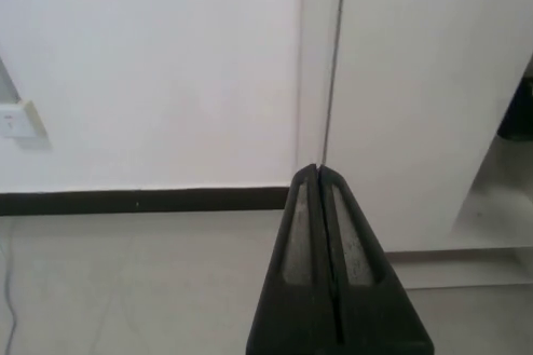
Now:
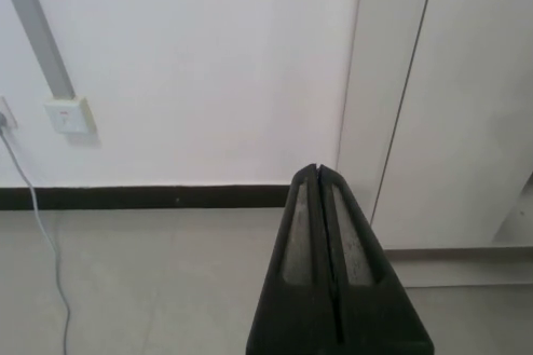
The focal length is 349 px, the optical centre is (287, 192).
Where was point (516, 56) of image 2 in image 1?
[445, 56]
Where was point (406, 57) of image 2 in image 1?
[331, 58]
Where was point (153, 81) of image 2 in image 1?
[100, 84]
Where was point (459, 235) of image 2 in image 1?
[411, 238]
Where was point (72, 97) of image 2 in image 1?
[17, 101]
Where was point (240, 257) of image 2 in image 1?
[196, 262]
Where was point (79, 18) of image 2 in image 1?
[16, 20]
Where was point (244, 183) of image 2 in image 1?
[202, 187]
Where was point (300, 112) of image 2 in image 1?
[254, 114]
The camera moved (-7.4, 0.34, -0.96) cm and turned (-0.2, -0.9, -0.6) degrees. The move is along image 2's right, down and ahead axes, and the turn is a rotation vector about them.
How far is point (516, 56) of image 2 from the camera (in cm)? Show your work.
In image 1: (445, 56)
Lens distortion: small
Corrected for the turn = (445, 56) rotated by (0.2, 0.9, 0.6) degrees = (453, 55)
Parallax in x = 453 − 516 = -63 px
Pixels from centre = 453 − 287 = 166 px
Depth = (focal length × move right − pixels from centre × move ahead) ÷ parallax = (349 × (-7.4) − 166 × (-0.96)) ÷ (-63) = (-2582.6 − (-159.36)) ÷ (-63) = -2423.24 ÷ (-63) = 38.5 cm
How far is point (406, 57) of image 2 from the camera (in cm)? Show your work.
In image 1: (331, 58)
Lens distortion: small
Corrected for the turn = (331, 58) rotated by (0.2, 0.9, 0.6) degrees = (338, 57)
Parallax in x = 338 − 406 = -68 px
Pixels from centre = 338 − 287 = 51 px
Depth = (focal length × move right − pixels from centre × move ahead) ÷ parallax = (349 × (-7.4) − 51 × (-0.96)) ÷ (-68) = (-2582.6 − (-48.96)) ÷ (-68) = -2533.64 ÷ (-68) = 37.3 cm
